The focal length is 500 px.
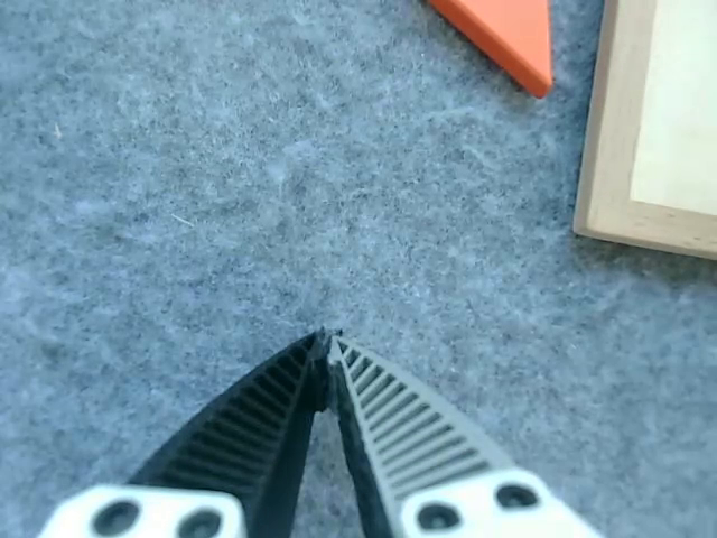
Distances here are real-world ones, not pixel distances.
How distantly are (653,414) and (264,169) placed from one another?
0.12m

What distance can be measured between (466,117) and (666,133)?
0.164 ft

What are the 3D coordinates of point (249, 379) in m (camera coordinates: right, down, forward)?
(-0.022, 0.023, 0.105)

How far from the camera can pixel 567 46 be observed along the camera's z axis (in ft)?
0.44

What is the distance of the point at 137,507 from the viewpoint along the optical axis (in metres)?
0.07

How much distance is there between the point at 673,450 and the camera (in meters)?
0.13

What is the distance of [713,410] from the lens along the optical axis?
0.13m

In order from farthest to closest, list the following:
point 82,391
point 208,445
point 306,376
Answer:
point 82,391 > point 306,376 > point 208,445

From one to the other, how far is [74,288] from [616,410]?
0.465 feet

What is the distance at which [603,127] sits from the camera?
124mm

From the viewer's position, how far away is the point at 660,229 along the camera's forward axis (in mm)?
121

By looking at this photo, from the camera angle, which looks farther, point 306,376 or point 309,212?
point 309,212

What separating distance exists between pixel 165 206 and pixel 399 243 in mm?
62

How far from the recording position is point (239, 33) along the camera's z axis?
135 mm

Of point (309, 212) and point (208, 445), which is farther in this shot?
point (309, 212)

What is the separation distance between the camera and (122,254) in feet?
0.43

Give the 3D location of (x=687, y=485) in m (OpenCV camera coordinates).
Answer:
(0.082, 0.054, 0.126)

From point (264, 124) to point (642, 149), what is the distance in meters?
0.10

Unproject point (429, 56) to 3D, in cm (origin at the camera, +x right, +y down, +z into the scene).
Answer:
(1.9, -5.6, 13.4)

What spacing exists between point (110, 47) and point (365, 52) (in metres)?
0.07

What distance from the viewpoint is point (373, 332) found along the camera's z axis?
13.0 cm

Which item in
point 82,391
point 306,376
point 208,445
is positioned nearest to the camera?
point 208,445
